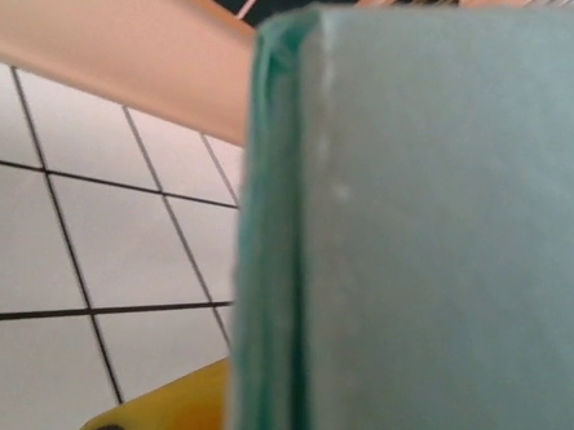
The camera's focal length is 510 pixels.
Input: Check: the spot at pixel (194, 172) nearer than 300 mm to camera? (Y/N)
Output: N
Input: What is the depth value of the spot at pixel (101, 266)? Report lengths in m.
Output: Approx. 0.305 m
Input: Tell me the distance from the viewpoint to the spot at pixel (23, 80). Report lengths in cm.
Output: Approx. 35.8 cm
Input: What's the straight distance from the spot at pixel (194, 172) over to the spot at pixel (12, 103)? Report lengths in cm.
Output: Approx. 16.6 cm
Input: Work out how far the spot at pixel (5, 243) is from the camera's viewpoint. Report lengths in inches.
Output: Approx. 10.4 in
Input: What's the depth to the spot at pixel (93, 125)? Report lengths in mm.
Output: Approx. 388 mm
